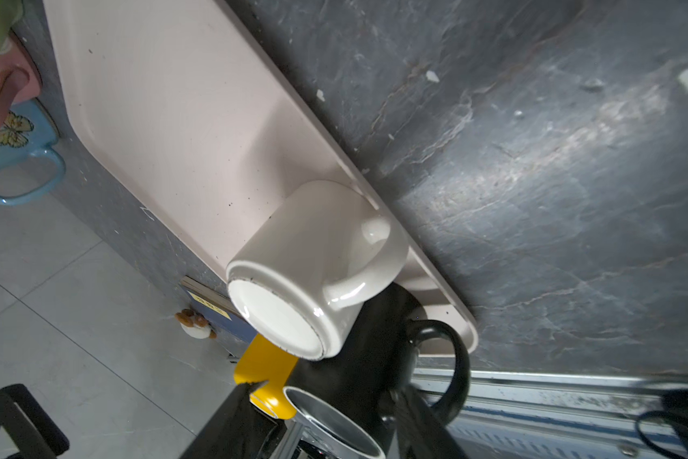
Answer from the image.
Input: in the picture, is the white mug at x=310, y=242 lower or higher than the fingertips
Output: higher
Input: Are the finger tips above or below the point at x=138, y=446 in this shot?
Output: above
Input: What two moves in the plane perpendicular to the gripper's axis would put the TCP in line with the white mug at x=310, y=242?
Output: left 1.0 centimetres / up 2.1 centimetres
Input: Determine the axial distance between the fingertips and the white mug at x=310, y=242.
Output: 7.1 centimetres
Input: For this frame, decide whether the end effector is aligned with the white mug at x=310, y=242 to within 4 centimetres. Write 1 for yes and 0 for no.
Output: 1
